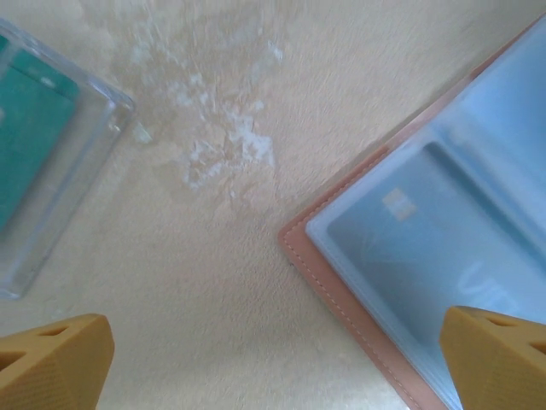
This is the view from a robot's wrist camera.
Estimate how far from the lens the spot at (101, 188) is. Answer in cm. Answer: 15 centimeters.
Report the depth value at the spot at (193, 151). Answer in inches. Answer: 6 inches.
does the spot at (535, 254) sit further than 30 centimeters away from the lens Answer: No.
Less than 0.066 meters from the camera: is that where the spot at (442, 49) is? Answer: No.
